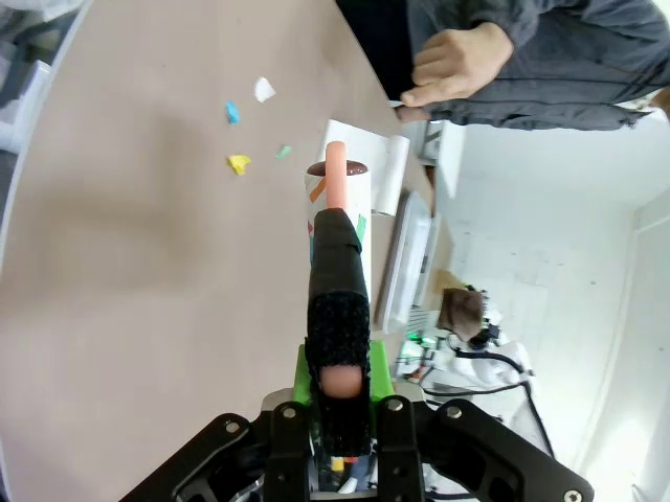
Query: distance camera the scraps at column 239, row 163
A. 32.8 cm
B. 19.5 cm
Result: A
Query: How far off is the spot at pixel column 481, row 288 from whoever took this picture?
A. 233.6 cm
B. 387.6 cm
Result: B
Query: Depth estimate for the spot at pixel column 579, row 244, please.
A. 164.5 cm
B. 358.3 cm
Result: B
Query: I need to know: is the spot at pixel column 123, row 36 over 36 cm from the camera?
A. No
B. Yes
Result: A
